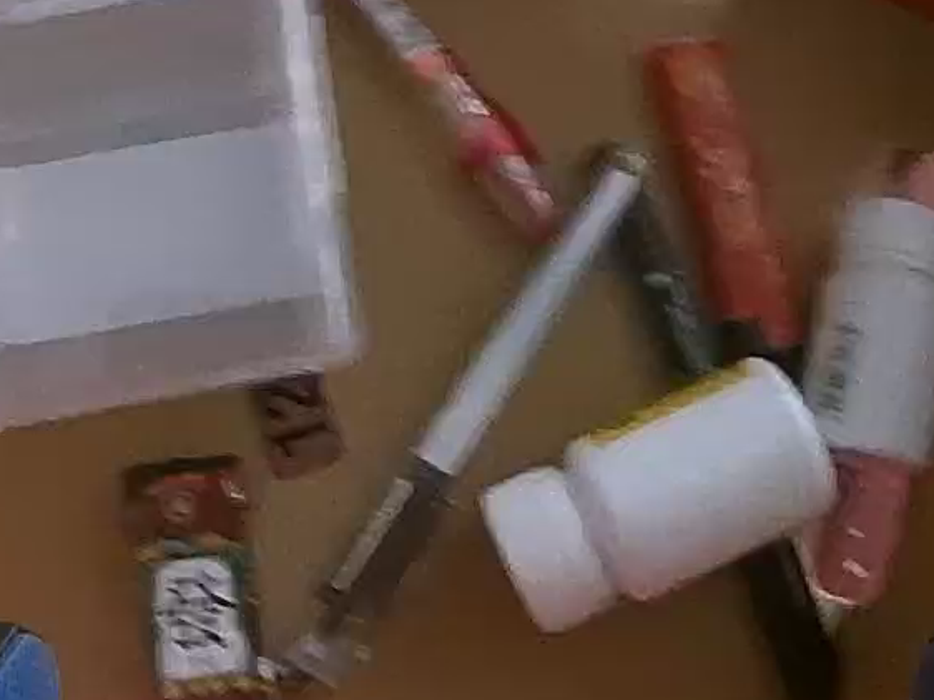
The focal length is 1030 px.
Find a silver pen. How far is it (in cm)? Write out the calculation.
Position in the image: (404, 524)
Edges: (306, 676), (630, 151)
Apparent size = sqrt((630 - 306)^2 + (676 - 151)^2) = 617 px
Actual size ≈ 12.7 cm
Depth = focal length * actual size / apparent size = 1030 * 12.7 / 617 = 21.2 cm
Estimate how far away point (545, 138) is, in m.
0.22
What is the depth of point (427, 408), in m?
0.21
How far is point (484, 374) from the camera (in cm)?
19.9
